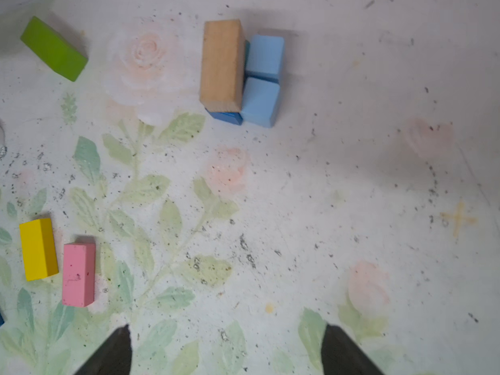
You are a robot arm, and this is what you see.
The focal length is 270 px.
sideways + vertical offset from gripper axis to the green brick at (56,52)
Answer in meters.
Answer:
left: 0.176 and up: 0.078
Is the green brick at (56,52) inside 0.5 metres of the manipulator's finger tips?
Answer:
yep
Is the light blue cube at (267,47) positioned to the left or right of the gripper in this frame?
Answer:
right
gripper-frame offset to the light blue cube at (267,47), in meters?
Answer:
right: 0.038, up: 0.083 and forward: 0.196
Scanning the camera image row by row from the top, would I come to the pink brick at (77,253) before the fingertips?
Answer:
yep
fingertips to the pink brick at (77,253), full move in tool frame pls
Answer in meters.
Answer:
left: 0.155, down: 0.099 and forward: 0.165
